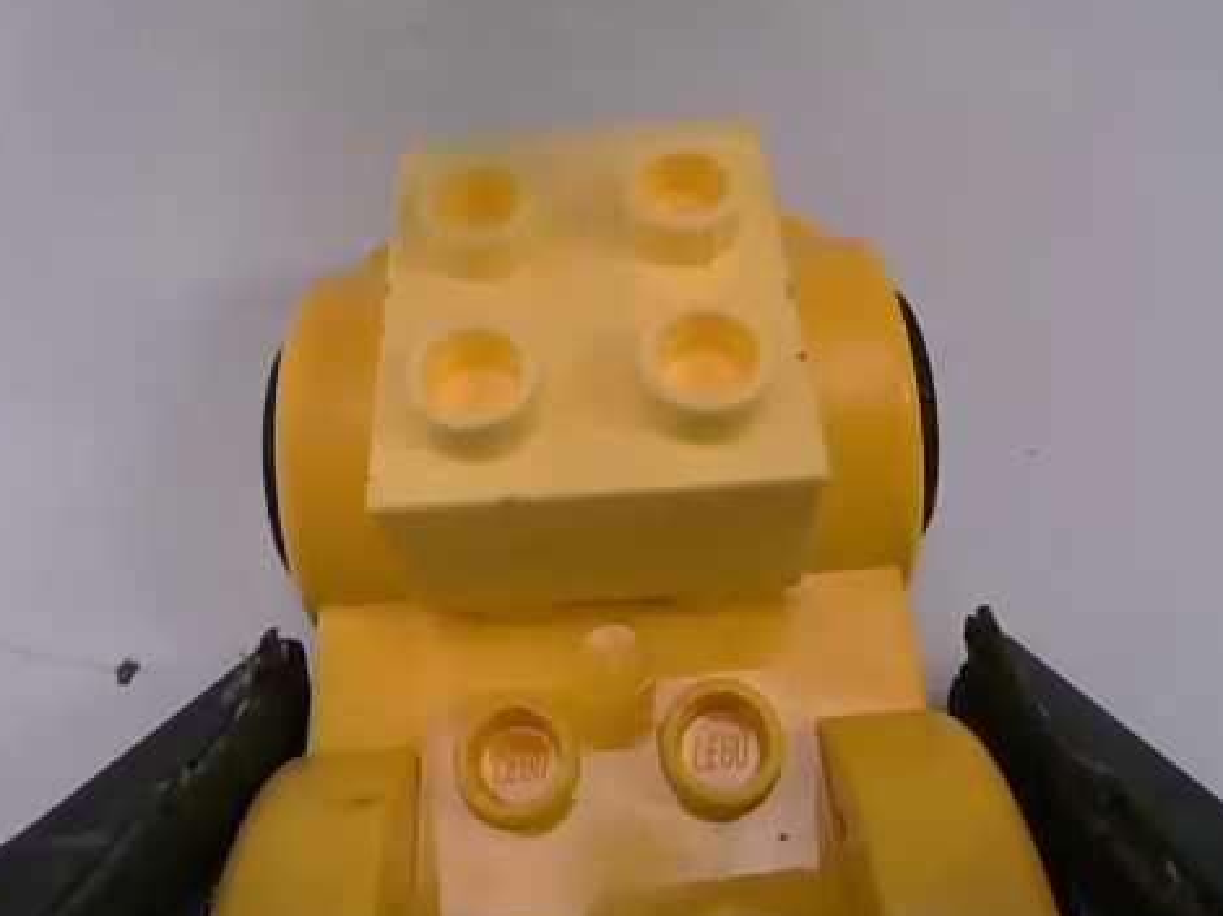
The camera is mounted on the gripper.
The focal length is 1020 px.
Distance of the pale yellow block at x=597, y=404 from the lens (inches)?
2.9 inches

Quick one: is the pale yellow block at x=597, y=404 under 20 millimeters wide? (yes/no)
no

